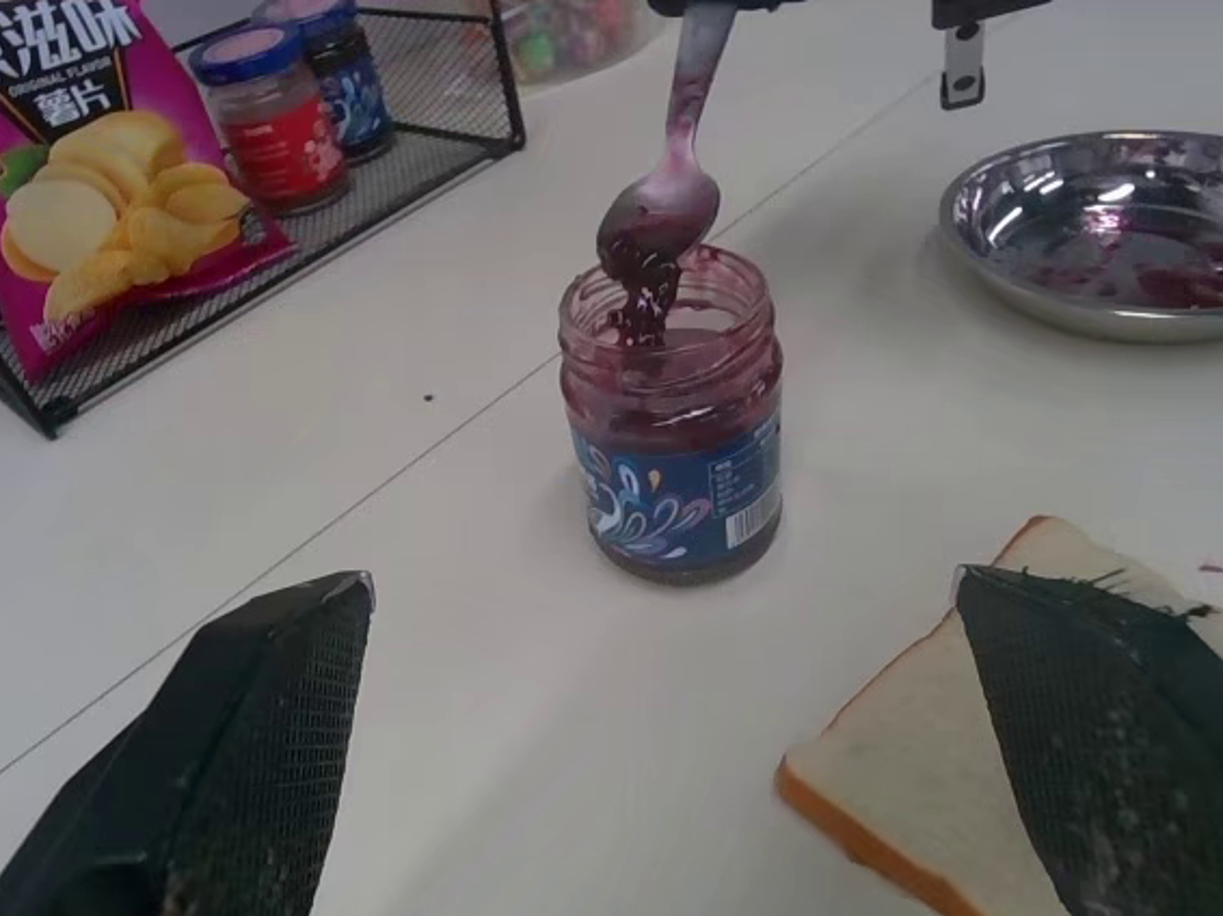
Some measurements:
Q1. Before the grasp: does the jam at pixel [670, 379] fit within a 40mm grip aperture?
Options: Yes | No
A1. No

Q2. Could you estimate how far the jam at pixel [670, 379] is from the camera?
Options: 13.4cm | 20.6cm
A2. 20.6cm

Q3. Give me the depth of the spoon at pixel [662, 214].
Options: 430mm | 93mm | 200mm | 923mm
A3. 200mm

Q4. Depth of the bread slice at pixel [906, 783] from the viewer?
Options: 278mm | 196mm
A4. 196mm

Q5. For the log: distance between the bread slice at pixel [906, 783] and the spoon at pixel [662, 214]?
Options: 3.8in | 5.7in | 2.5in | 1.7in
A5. 5.7in

